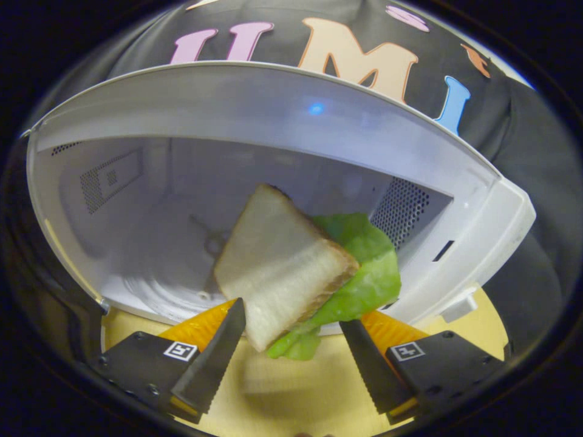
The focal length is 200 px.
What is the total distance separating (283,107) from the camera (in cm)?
5.5

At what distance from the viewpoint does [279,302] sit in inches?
4.15

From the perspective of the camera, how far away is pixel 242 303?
0.414 feet

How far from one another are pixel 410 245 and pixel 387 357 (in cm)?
8.6

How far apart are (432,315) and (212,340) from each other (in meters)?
0.181

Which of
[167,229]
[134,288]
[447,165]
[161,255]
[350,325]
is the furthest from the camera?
[167,229]

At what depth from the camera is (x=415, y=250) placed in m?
0.112

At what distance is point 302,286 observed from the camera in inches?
3.78

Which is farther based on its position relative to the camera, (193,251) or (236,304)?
(193,251)

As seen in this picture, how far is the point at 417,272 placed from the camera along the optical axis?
12.2 cm

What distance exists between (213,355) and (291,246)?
0.080 m

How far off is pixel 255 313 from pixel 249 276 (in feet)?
0.100

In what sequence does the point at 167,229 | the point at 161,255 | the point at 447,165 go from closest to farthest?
the point at 447,165
the point at 161,255
the point at 167,229

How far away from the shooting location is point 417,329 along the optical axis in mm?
75

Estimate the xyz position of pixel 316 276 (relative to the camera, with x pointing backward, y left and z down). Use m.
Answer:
(-0.092, -0.012, 0.032)

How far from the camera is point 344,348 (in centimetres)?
18.0

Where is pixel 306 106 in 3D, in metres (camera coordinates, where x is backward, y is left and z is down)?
(-0.055, -0.005, -0.042)

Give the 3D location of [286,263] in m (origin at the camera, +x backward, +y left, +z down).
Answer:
(-0.106, 0.003, 0.028)

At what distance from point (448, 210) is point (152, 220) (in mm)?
332

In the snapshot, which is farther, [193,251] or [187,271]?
[193,251]

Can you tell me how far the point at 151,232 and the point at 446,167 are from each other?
31.0cm

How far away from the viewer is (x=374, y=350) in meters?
0.066

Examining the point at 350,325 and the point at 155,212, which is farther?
the point at 155,212
